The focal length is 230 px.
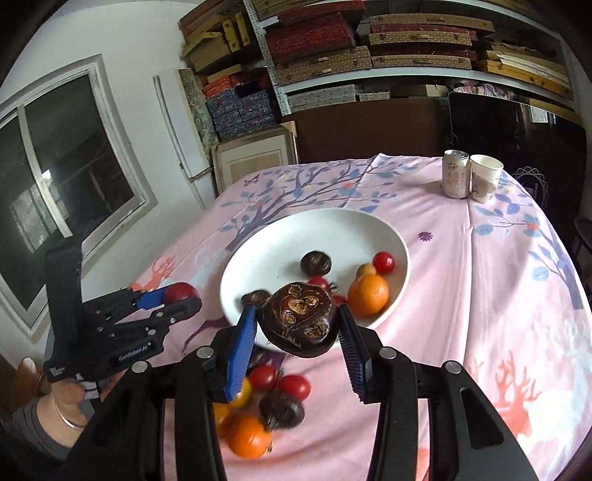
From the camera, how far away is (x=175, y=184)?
51.92 inches

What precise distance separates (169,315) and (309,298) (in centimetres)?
13.5

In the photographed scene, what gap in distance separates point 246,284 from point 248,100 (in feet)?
4.673

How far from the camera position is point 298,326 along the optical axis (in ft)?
0.358

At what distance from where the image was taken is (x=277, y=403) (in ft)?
0.540

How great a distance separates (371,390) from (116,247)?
139.0 centimetres

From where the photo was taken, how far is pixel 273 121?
4.262 ft

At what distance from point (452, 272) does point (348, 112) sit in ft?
3.584

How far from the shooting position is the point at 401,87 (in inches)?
35.77

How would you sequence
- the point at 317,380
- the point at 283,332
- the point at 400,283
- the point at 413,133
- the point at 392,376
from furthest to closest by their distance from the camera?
the point at 413,133 → the point at 400,283 → the point at 317,380 → the point at 283,332 → the point at 392,376

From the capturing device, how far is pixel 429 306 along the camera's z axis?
0.233 m

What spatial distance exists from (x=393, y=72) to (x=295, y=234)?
1077 millimetres

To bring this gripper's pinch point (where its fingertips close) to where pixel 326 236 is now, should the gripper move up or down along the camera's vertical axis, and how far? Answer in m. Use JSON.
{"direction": "up", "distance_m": 0.062}

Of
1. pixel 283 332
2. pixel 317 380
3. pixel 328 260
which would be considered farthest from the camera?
pixel 328 260

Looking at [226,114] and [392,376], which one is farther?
[226,114]

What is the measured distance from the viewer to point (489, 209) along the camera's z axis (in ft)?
1.029

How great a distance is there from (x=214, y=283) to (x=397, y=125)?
111.7 centimetres

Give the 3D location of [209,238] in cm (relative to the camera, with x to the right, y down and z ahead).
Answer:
(-20.2, -3.3, 49.5)

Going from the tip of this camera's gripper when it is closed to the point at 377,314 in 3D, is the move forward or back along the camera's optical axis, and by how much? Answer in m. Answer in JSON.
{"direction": "forward", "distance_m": 0.089}

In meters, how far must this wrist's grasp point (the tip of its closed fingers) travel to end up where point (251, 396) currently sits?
0.135

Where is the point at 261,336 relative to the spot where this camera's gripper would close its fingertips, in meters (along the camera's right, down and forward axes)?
(-0.040, 0.055, 0.103)

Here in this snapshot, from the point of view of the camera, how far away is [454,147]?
2.700ft

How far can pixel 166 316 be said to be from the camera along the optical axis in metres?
0.171

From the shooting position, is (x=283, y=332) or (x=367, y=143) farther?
(x=367, y=143)

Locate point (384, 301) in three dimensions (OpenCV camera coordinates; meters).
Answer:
(0.089, 0.050, 0.219)

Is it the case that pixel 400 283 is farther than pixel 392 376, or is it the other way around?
pixel 400 283

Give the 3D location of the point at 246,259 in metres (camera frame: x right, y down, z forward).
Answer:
(-0.083, 0.011, 0.363)
